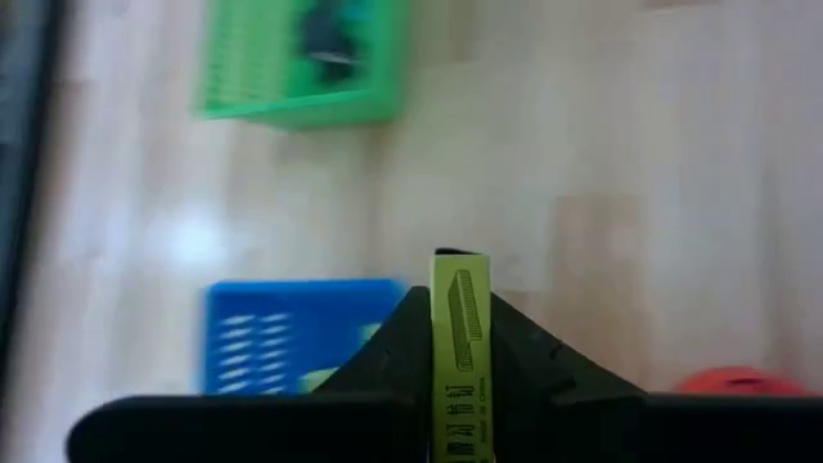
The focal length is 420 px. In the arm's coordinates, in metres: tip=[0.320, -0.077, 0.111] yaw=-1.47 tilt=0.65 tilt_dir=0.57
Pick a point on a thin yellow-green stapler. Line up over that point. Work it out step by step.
Thin yellow-green stapler: pixel (461, 349)
Going straight down, the gripper lands at: (515, 318)
Offset right in the image ~ 0.007 m (as if seen from straight overhead; perspective puts the point's pixel left of the landing spot)
Offset up in the image ~ -0.010 m
Image right, in the arm's axes = (cos(yaw), sin(yaw)) = (cos(-1.47), sin(-1.47)) = (0.101, -0.995)
Image up, in the arm's axes = (-sin(yaw), cos(yaw)) = (0.995, 0.101)
Move = offset right * image right + offset up * image up = 0.007 * (0.101, -0.995) + (-0.010) * (0.995, 0.101) = (-0.009, -0.008) m
Target = tip + move = (0.320, -0.077) + (-0.009, -0.008) = (0.311, -0.085) m
Distance to move = sqrt((-0.009)**2 + (-0.008)**2) = 0.012 m
Already lined up (within 0.02 m)? 0.012 < 0.02, so yes
